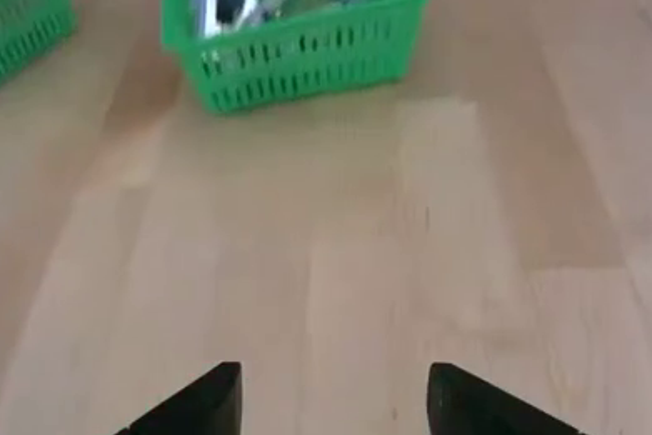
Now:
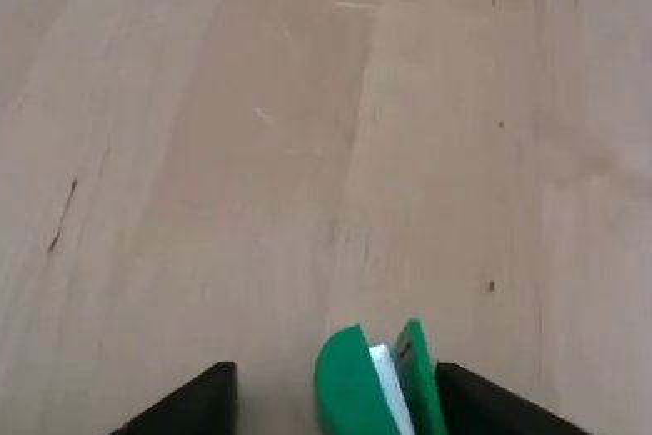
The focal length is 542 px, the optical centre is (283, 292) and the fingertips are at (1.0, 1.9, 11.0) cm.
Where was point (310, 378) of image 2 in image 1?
out of view
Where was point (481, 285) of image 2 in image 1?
[388, 415]
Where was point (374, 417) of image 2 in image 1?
out of view
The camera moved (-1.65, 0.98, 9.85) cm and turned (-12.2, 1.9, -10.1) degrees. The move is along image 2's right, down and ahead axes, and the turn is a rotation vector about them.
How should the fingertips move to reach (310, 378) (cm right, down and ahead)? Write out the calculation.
Same point in image 1: out of view, so can't triangulate
Estimated depth: about 11.6 cm
Right of the camera = (x - centre x) * depth / focal length = (310 - 283) * 11.6 / 542 = 0.6 cm
Down from the camera = (y - centre y) * depth / focal length = (378 - 292) * 11.6 / 542 = 1.8 cm
Offset = (right, down, depth) - fingertips = (0.6, 1.8, 11.6) - (1.0, 1.9, 11.0) = (-0.4, -0.1, 0.6) cm
Between the fingers? maybe
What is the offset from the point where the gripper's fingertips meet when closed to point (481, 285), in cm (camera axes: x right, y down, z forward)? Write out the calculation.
Same point in image 1: (388, 415)
Lens distortion: small
Without the rotation = (388, 415) rotated by (12.2, -1.9, 10.1) degrees = (354, 312)
Shift in x = 354 - 481 = -127 px
Pixels from centre = 354 - 283 = 71 px
Depth = (focal length * move right - pixels from centre * move ahead) / shift = (542 * (-1.65) - 71 * 9.85) / (-127) = (-894.3 - 699.35) / (-127) = -1593.65 / (-127) = 12.5 cm
Right of the camera = (x - centre x) * depth / focal length = (481 - 283) * 12.5 / 542 = 4.6 cm
Down from the camera = (y - centre y) * depth / focal length = (285 - 292) * 12.5 / 542 = -0.2 cm
Offset = (right, down, depth) - fingertips = (4.6, -0.2, 12.5) - (1.0, 1.9, 11.0) = (3.6, -2.1, 1.5) cm
Between the fingers? no
